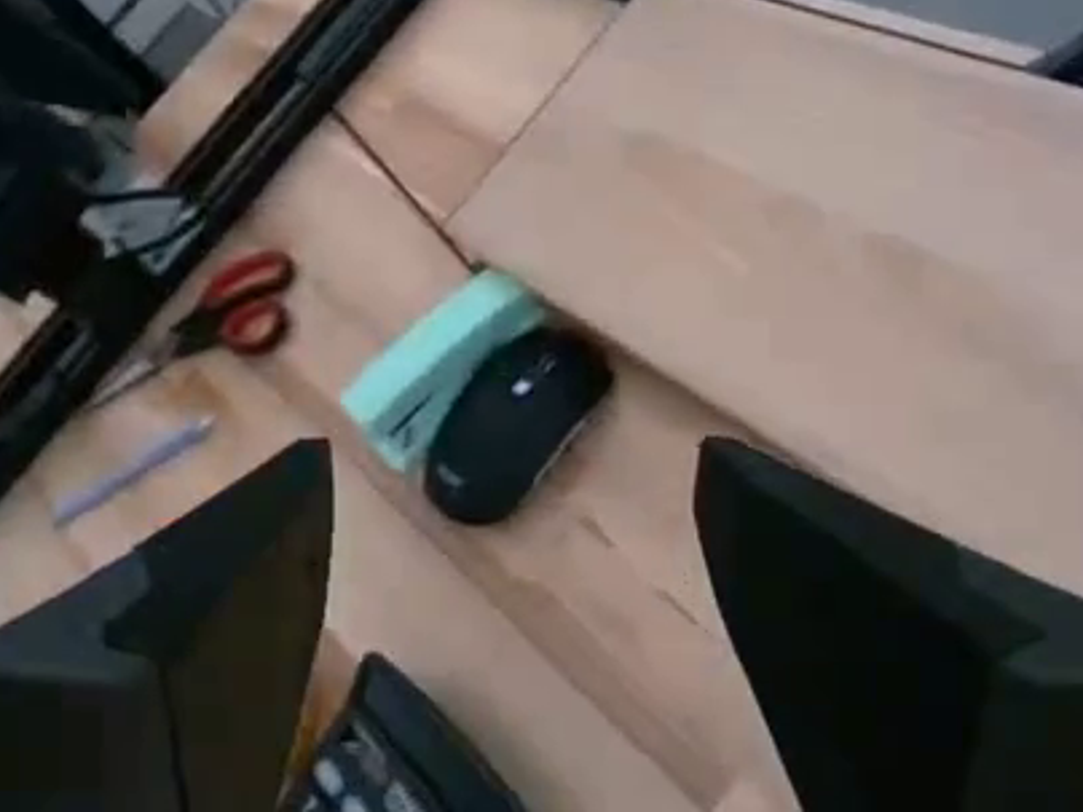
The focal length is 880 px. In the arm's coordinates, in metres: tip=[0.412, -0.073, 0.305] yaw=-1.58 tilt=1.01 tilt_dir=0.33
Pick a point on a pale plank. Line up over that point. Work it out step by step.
Pale plank: at (950, 261)
Where the gripper would land: (815, 740)
Offset right in the image ~ 0.090 m
Offset up in the image ~ 0.172 m
Image right, in the arm's axes = (cos(yaw), sin(yaw)) = (cos(-1.58), sin(-1.58)) = (-0.009, -1.000)
Image up, in the arm's axes = (-sin(yaw), cos(yaw)) = (1.000, -0.009)
Move = offset right * image right + offset up * image up = 0.090 * (-0.009, -1.000) + 0.172 * (1.000, -0.009) = (0.171, -0.092) m
Goal = tip + move = (0.412, -0.073) + (0.171, -0.092) = (0.583, -0.165) m
Distance to move = sqrt(0.171**2 + (-0.092)**2) = 0.194 m
Already lined up (within 0.02 m)? 0.194 >= 0.02, so no
